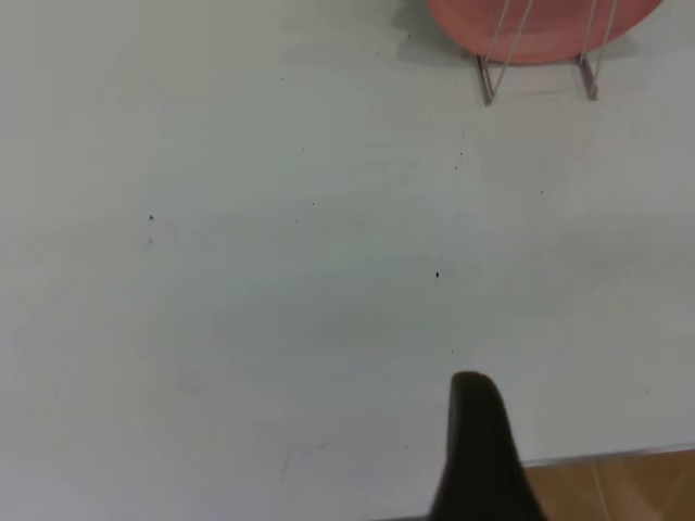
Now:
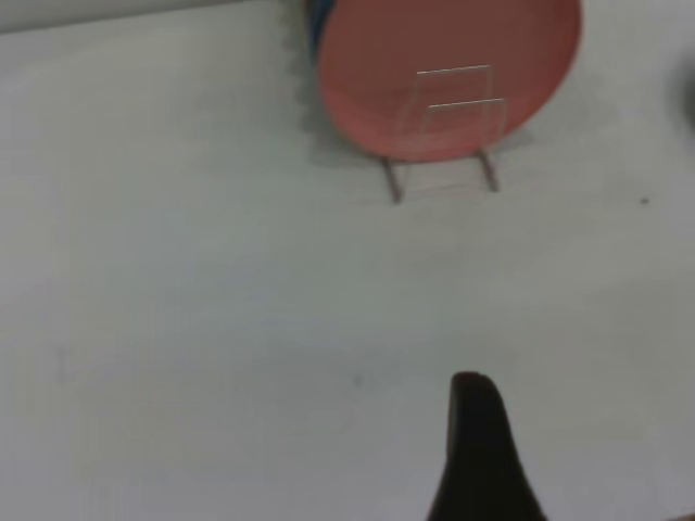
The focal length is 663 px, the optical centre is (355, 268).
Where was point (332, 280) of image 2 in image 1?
[417, 176]
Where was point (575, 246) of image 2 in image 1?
[674, 160]
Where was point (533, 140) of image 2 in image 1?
[639, 50]
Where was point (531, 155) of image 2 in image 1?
[636, 65]
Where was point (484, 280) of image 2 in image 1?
[574, 187]
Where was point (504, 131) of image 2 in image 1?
[610, 36]
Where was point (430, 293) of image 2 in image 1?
[516, 196]
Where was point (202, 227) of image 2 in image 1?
[291, 116]
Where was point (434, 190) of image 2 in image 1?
[529, 94]
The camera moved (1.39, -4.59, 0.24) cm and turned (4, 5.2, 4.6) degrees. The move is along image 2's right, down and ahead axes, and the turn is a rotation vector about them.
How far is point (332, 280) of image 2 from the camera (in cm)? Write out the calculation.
Same point in image 1: (417, 176)
Lens distortion: small
Corrected for the turn = (417, 176) rotated by (-4, -5.2, -4.6) degrees = (351, 221)
Disparity in y = 221 - 280 = -59 px
Pixels from centre = 221 - 268 = -47 px
Depth = (focal length * move down - pixels from centre * move ahead) / disparity = (663 * (-4.59) - (-47) * 0.24) / (-59) = (-3043.17 - (-11.28)) / (-59) = -3031.89 / (-59) = 51.4 cm
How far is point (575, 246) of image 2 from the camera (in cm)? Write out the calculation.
Same point in image 1: (674, 160)
Lens distortion: small
Corrected for the turn = (674, 160) rotated by (-4, -5.2, -4.6) degrees = (593, 189)
Disparity in y = 189 - 246 = -57 px
Pixels from centre = 189 - 268 = -79 px
Depth = (focal length * move down - pixels from centre * move ahead) / disparity = (663 * (-4.59) - (-79) * 0.24) / (-57) = (-3043.17 - (-18.96)) / (-57) = -3024.21 / (-57) = 53.1 cm
